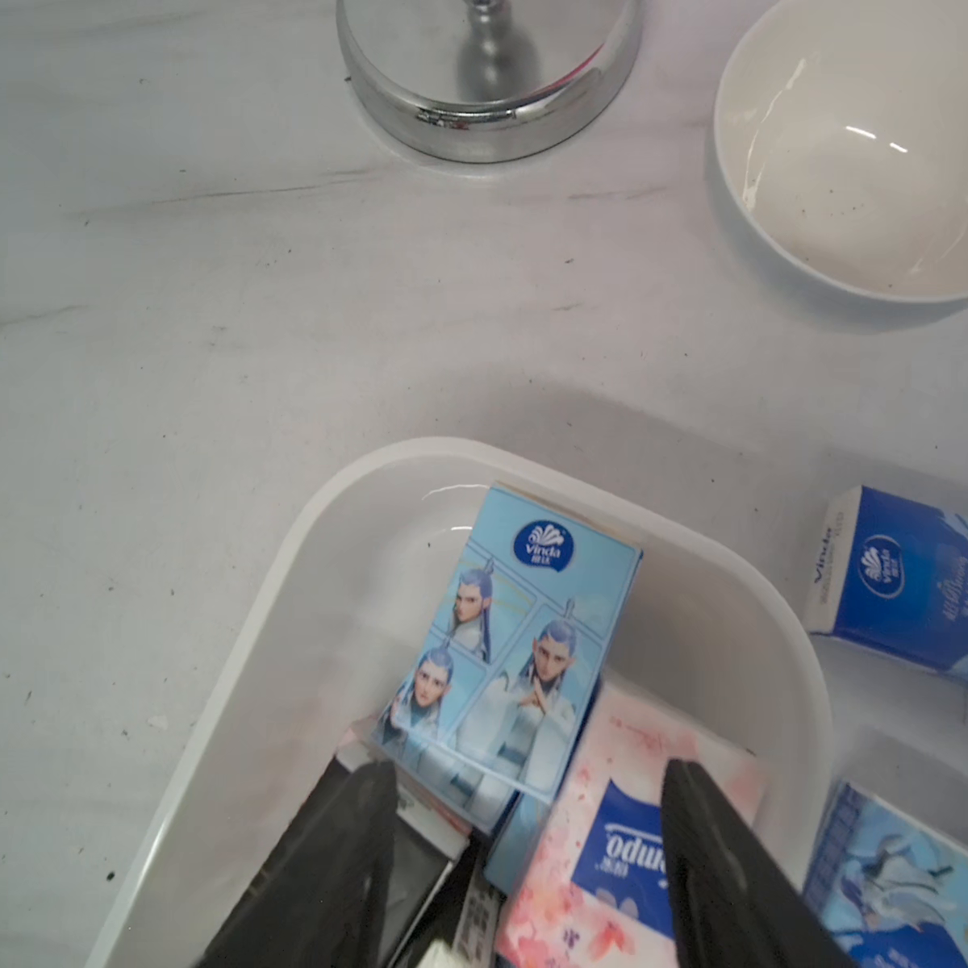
Prompt: Suppose I mirror this picture across its horizontal axis. Would the white storage box at pixel (332, 566) then appear on the left or right?
[A] right [B] left
Response: [B]

Prompt: If this photo were rotated 90 degrees counterclockwise, would the white storage box at pixel (332, 566) end up nearer the bottom or top?
[A] top [B] bottom
Response: [B]

